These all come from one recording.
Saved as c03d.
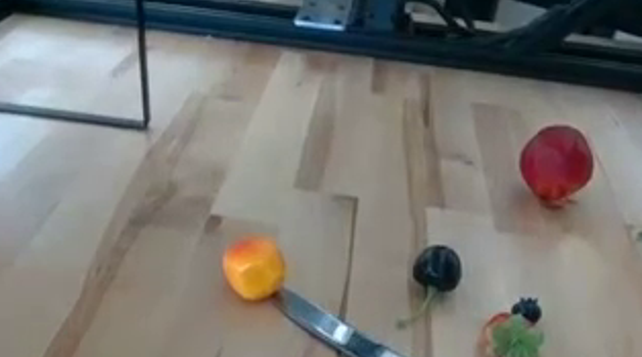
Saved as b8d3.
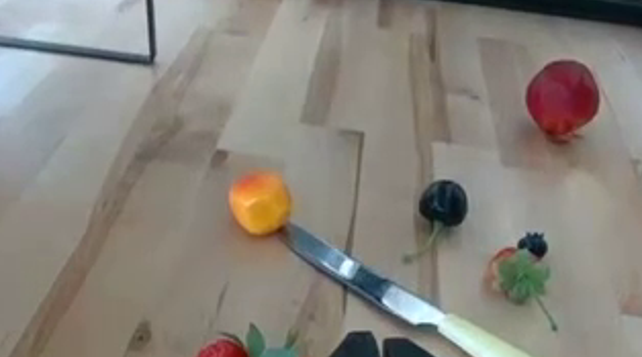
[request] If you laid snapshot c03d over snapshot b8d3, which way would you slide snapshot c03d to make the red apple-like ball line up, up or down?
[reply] Up
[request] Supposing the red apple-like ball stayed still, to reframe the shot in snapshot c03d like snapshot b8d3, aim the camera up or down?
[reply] Down
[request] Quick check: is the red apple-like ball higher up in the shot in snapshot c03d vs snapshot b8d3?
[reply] No
